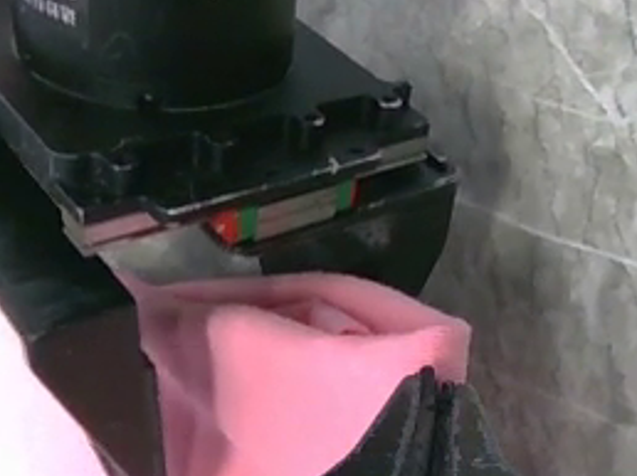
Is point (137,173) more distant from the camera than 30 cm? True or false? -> False
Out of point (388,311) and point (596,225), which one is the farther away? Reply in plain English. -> My answer is point (596,225).
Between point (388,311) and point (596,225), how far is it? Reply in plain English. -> Estimated: 8.7 cm.
